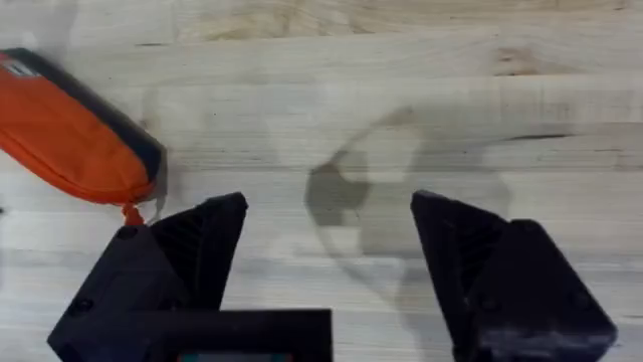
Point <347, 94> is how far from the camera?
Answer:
Approximately 0.368m.
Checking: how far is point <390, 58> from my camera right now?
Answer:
Approximately 0.360m.
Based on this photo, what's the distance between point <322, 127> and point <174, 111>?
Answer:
Approximately 0.160m.
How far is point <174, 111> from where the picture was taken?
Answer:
Approximately 0.393m.
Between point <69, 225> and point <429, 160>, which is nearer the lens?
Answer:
Point <429, 160>.
